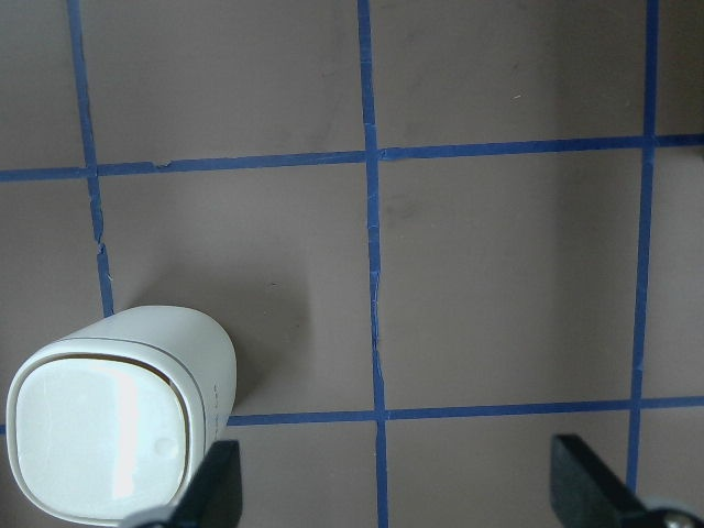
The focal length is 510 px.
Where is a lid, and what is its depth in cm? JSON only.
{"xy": [101, 422], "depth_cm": 33.3}
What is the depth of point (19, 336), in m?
0.466
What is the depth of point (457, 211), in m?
0.443
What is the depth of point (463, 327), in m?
0.461
